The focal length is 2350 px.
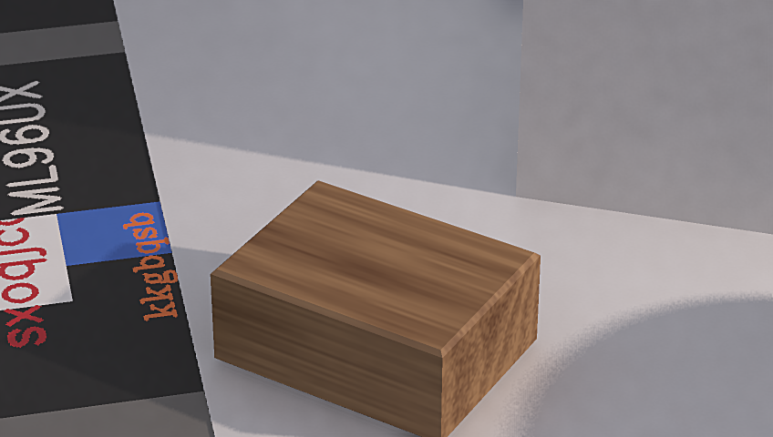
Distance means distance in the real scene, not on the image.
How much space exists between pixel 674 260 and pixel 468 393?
0.08 meters

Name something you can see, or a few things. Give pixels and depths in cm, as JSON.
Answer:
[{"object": "block", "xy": [376, 309], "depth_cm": 50.7}]

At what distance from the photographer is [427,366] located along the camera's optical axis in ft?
1.64

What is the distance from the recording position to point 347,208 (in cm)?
54.0

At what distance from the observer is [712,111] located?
22.13 inches

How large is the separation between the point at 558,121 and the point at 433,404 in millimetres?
101

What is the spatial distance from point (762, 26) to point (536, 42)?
5.5 cm

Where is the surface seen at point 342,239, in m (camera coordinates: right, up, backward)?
(-0.010, -0.005, -0.529)

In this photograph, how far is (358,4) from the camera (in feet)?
2.21

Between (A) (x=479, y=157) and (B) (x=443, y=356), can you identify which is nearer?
(B) (x=443, y=356)

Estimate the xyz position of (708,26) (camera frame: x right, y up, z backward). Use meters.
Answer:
(0.075, 0.045, -0.550)

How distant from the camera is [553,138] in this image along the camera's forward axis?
578 mm

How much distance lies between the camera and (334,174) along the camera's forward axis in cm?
59.9

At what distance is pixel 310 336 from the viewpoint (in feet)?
1.68

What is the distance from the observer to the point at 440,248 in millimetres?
526

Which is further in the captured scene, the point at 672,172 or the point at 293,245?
the point at 672,172

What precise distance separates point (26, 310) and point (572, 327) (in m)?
0.13

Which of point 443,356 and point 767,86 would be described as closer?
point 443,356
